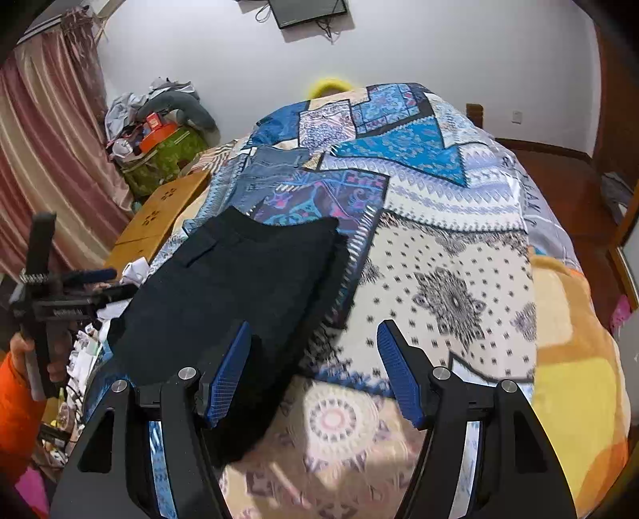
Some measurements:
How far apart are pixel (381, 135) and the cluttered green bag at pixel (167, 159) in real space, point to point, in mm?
1372 millimetres
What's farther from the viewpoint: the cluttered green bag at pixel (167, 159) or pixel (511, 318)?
The cluttered green bag at pixel (167, 159)
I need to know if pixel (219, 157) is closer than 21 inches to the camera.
No
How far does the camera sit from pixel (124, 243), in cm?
69.7 centimetres
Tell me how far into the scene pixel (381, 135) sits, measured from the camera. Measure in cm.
56.6 centimetres
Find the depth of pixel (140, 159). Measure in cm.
126.3 centimetres
